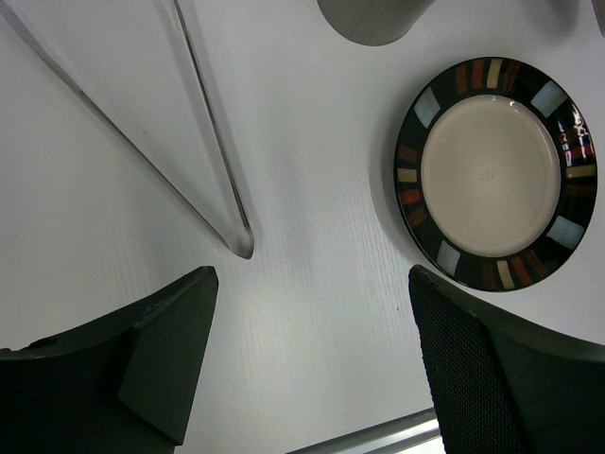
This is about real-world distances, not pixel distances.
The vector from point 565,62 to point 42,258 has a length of 21.2 in.
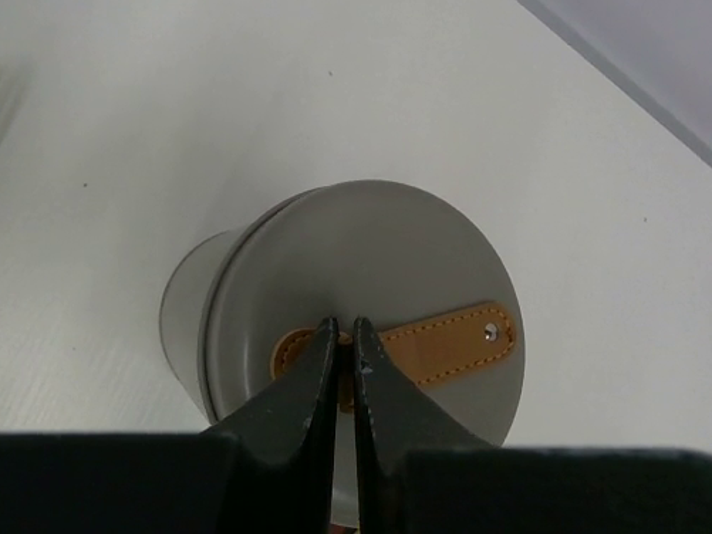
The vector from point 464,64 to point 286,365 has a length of 12.2 in.
